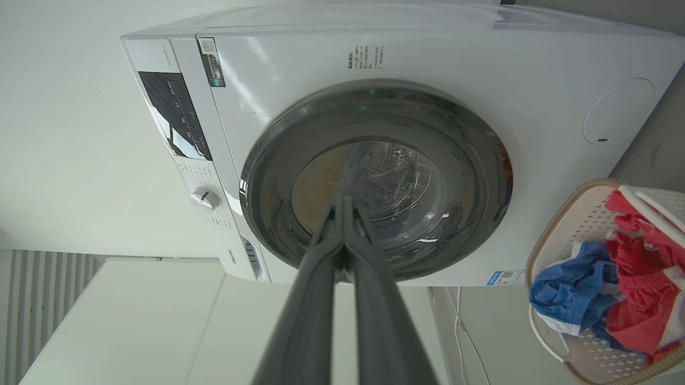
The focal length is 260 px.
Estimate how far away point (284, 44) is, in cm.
34.9
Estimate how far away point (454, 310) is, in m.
1.32
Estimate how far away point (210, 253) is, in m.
1.63
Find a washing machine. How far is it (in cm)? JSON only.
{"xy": [441, 110], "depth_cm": 35.9}
